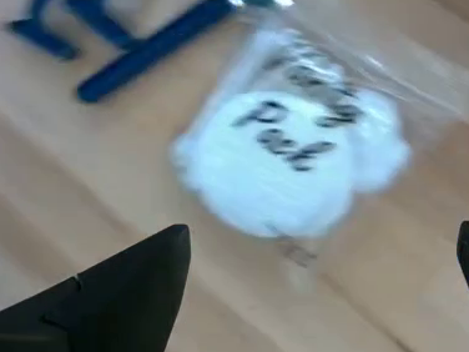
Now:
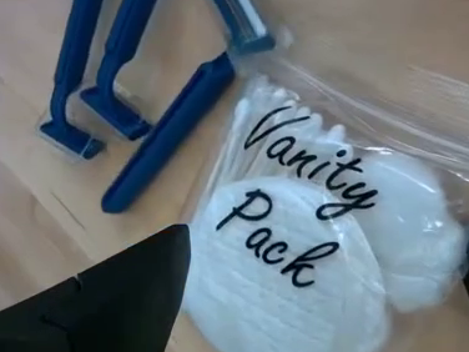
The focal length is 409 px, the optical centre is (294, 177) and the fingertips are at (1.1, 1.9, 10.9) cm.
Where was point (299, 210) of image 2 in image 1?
[305, 118]
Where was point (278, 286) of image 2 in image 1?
[282, 169]
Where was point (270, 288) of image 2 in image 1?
[274, 171]
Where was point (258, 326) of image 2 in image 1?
[262, 196]
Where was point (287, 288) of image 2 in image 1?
[288, 171]
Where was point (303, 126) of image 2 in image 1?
[312, 60]
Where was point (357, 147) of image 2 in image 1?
[350, 81]
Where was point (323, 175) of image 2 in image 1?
[323, 96]
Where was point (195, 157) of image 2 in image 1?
[170, 70]
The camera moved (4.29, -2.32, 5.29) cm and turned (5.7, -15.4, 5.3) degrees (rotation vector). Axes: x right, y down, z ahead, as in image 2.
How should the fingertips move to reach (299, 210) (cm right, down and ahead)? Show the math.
In image 1: (305, 118)
Lens distortion: small
Corrected for the turn = (305, 118) rotated by (-5.7, 15.4, -5.3) degrees = (414, 152)
Shift in x = 414 - 299 = 115 px
Pixels from centre = 414 - 294 = 120 px
Depth = (focal length * move right - pixels from centre * move ahead) / shift = (409 * 4.29 - 120 * 5.29) / 115 = (1754.61 - 634.8) / 115 = 1119.81 / 115 = 9.7 cm
Right of the camera = (x - centre x) * depth / focal length = (299 - 294) * 9.7 / 409 = 0.1 cm
Down from the camera = (y - centre y) * depth / focal length = (210 - 177) * 9.7 / 409 = 0.8 cm
From the fingertips = (right, down, depth) - fingertips = (0.1, 0.8, 9.7) - (1.1, 1.9, 10.9) = (-1.0, -1.1, -1.2) cm
Is that point where the fingertips would close? maybe
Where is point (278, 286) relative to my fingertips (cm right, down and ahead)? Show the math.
In image 1: (282, 169)
Lens distortion: small
Corrected for the turn = (282, 169) rotated by (-5.7, 15.4, -5.3) degrees = (395, 206)
Shift in x = 395 - 278 = 117 px
Pixels from centre = 395 - 294 = 101 px
Depth = (focal length * move right - pixels from centre * move ahead) / shift = (409 * 4.29 - 101 * 5.29) / 117 = (1754.61 - 534.29) / 117 = 1220.32 / 117 = 10.4 cm
Right of the camera = (x - centre x) * depth / focal length = (278 - 294) * 10.4 / 409 = -0.4 cm
Down from the camera = (y - centre y) * depth / focal length = (286 - 177) * 10.4 / 409 = 2.8 cm
From the fingertips = (right, down, depth) - fingertips = (-0.4, 2.8, 10.4) - (1.1, 1.9, 10.9) = (-1.5, 0.9, -0.5) cm
Is that point where the fingertips would close? yes
